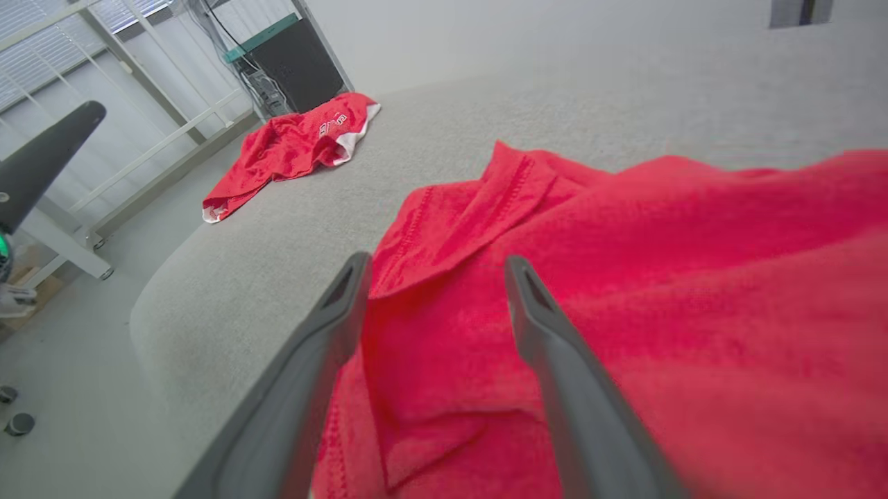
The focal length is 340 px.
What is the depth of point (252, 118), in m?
2.727
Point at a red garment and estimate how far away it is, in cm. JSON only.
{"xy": [300, 141], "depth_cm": 45.8}
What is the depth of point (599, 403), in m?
0.062
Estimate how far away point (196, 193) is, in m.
2.141
